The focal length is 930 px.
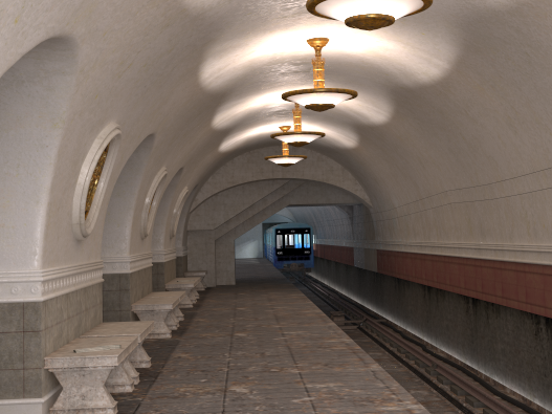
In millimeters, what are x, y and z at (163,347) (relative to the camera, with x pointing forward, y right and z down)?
(12696, -1503, 1882)

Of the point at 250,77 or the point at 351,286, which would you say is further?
the point at 351,286

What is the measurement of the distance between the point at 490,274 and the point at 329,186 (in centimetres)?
1288

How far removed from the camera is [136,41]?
8050mm

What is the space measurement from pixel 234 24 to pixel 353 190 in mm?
16744

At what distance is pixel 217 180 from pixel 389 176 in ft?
21.0

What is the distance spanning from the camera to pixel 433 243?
19041 mm

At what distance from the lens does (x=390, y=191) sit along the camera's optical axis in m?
22.7

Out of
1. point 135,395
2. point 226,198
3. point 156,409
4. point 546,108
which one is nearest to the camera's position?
point 156,409

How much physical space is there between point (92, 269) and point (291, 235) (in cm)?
3959

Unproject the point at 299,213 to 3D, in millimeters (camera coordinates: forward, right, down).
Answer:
(56481, 1411, 366)

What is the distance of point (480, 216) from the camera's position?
49.4 ft

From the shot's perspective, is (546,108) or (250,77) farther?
(250,77)

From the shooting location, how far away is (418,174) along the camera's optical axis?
18535mm

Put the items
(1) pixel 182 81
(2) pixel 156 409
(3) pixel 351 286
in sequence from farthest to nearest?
(3) pixel 351 286, (1) pixel 182 81, (2) pixel 156 409

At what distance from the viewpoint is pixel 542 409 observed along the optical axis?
1252 centimetres

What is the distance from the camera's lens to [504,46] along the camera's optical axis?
984cm

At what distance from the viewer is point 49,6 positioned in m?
5.60

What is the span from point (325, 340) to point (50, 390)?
17.9 feet

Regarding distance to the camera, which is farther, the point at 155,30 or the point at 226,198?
the point at 226,198

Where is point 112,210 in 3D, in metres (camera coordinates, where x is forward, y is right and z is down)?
(13.73, -2.39, 0.04)

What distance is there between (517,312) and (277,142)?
1263 cm

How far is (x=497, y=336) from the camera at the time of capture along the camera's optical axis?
14.9 metres
